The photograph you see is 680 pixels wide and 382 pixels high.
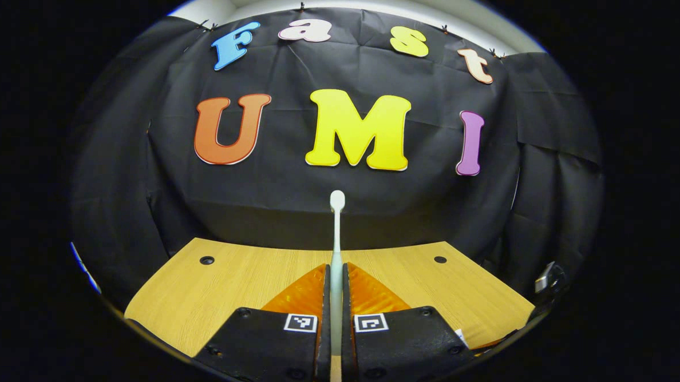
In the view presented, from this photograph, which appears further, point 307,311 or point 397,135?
point 397,135

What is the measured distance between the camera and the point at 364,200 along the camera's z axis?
23.67 inches

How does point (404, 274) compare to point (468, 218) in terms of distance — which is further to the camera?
point (468, 218)

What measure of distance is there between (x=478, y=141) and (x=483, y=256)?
74.8cm

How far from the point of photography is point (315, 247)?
0.615m

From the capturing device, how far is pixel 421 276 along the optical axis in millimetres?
462

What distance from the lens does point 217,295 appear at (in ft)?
1.000

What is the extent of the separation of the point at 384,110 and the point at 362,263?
1.916 ft

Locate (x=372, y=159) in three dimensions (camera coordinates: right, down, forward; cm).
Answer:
(10.7, -11.7, 58.0)

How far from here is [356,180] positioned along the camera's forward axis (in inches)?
23.15

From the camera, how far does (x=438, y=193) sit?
64.2 centimetres

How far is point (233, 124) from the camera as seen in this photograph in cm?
52.4

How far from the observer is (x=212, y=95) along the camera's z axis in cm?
48.1

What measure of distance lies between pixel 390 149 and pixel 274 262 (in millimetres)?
559

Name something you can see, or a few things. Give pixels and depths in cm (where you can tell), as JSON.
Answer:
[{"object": "black cloth wall", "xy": [295, 187], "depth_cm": 57.1}, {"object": "toothbrush", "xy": [337, 239]}]

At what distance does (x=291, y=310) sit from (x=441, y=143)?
0.732 meters

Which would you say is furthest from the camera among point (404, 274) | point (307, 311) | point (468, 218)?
point (468, 218)

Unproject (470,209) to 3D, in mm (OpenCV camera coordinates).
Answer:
(600, 97, 686)
